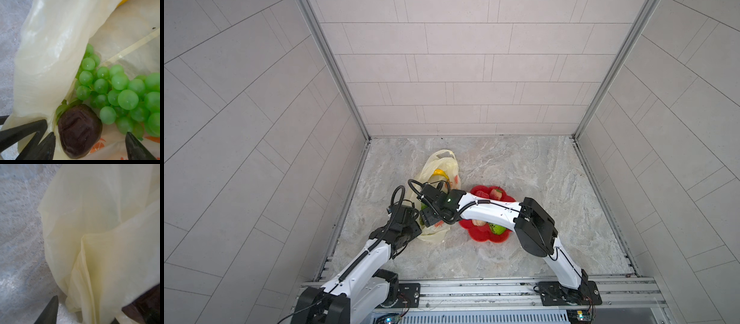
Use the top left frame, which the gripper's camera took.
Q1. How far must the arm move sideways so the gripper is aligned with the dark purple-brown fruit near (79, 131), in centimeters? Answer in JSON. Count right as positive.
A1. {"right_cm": -1.2}

